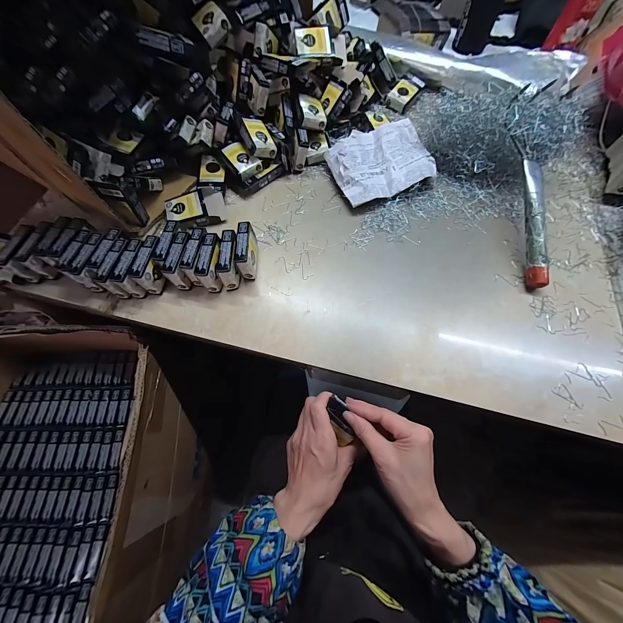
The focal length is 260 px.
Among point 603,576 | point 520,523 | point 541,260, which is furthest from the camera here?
point 520,523

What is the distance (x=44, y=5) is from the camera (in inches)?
12.87

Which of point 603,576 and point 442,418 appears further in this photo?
point 442,418

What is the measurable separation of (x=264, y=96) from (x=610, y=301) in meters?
0.653

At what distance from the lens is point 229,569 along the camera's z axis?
10.32 inches

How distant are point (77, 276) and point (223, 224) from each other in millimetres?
229

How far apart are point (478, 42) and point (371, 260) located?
0.733m

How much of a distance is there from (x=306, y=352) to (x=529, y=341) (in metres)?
0.321

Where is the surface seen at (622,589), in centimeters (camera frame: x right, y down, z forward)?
(60.4, 53.9, 50.9)

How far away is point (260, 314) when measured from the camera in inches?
15.84

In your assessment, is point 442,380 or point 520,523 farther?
point 520,523

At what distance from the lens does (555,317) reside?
0.390m

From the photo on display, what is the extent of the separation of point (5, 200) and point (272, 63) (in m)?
0.652

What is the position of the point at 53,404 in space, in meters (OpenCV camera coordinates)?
(-0.506, 0.182, 0.514)

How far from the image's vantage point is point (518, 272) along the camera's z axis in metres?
0.422

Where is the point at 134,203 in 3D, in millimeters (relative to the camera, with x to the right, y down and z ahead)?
(-280, -172, 416)

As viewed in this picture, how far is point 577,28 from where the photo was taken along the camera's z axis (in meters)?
0.573

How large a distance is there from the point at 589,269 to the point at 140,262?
693mm

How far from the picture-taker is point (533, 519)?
66.0 cm

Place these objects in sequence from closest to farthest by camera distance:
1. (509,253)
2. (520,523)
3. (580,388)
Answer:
1. (580,388)
2. (509,253)
3. (520,523)

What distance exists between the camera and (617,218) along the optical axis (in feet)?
1.508

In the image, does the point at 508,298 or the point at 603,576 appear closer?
the point at 508,298

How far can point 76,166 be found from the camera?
37.9cm
